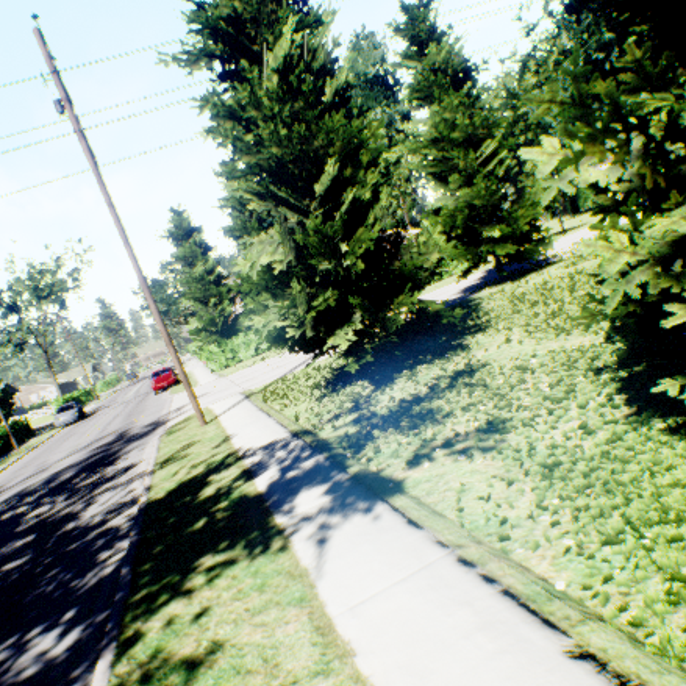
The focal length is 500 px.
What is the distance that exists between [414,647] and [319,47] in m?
11.2

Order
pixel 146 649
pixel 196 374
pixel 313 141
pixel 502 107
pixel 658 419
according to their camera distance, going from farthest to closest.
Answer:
pixel 502 107 > pixel 196 374 > pixel 313 141 > pixel 658 419 > pixel 146 649

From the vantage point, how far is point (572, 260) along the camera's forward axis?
865 inches

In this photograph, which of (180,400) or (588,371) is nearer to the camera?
(588,371)

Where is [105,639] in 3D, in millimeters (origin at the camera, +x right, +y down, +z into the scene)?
(-2407, 3008, 4741)

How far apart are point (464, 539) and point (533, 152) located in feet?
11.4

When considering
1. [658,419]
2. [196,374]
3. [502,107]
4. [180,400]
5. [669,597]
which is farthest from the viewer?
[502,107]

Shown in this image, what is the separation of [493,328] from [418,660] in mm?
11169

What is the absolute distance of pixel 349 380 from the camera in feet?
46.0

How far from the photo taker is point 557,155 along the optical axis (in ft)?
15.1

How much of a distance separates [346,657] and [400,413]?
5.69m

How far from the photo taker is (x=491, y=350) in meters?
11.4

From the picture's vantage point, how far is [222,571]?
5.33 metres

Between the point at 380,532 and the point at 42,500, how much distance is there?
12.1m

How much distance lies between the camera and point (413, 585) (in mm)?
4022

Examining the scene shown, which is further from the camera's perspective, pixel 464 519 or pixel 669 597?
pixel 464 519

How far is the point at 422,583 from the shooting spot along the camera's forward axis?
400cm

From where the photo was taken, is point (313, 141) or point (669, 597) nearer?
point (669, 597)

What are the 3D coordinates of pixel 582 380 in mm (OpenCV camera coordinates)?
(3457, 569, 7576)

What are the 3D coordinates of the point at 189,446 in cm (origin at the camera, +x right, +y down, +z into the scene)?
(-401, 270, 1263)

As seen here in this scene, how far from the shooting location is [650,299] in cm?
459

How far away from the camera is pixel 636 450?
4927 millimetres

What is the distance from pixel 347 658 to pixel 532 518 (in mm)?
2064
